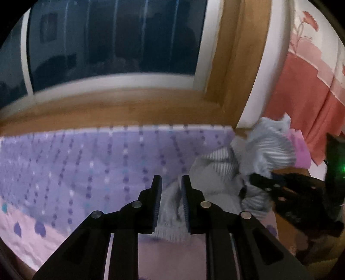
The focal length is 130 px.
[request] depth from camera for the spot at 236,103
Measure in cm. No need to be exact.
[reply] Depth: 35cm.
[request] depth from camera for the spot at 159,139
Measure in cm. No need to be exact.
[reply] Depth: 33cm.
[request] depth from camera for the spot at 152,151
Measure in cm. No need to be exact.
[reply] Depth: 30cm.
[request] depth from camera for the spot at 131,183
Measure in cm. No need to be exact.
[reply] Depth: 24cm.
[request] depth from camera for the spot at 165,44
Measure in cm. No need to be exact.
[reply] Depth: 30cm.
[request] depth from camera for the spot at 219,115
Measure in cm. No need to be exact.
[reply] Depth: 38cm.
